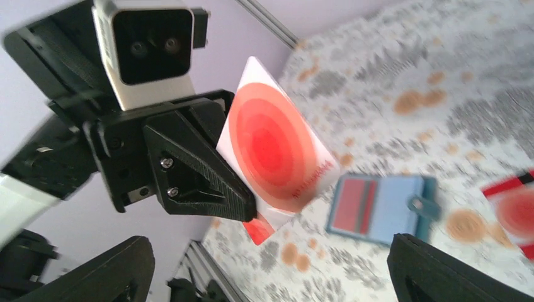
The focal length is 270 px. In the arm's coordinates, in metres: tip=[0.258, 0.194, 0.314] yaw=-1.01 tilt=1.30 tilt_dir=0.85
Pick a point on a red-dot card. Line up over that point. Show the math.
Red-dot card: at (271, 148)
Where the gripper would land: below the image
Gap right in the image ≈ 0.011 m
Gap up in the image ≈ 0.034 m
Image right, in the arm's axes = (cos(yaw), sin(yaw)) = (cos(-1.01), sin(-1.01)) = (0.532, -0.847)
Image up, in the arm's axes = (-sin(yaw), cos(yaw)) = (0.847, 0.532)
Move = gap right × image right + gap up × image up = 0.011 × (0.532, -0.847) + 0.034 × (0.847, 0.532) = (0.035, 0.009) m
New position = tip + move = (0.258, 0.194) + (0.035, 0.009) = (0.293, 0.203) m
Length of the move = √(0.035² + 0.009²) = 0.036 m
Already lined up (within 0.02 m)? 0.036 ≥ 0.02, so no
